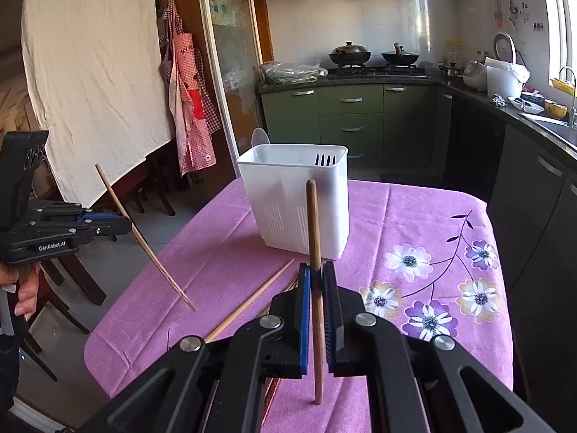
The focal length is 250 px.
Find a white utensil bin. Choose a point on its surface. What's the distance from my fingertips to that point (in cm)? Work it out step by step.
Where the fingertips would meet: pixel (314, 281), depth ≈ 12.9 cm
White utensil bin: pixel (276, 172), depth ≈ 30.9 cm
Forward = object depth - fingertip depth = 30.9 - 12.9 = 18.0 cm
Right of the fingertips ≈ -4.5 cm
Down from the fingertips ≈ -8.4 cm
Straight-line distance = sqrt(forward^2 + right^2 + down^2) = sqrt(18.0^2 + (-4.5)^2 + (-8.4)^2) = 20.4 cm
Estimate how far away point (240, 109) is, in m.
1.417
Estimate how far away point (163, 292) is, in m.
0.349
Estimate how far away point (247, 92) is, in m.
1.527
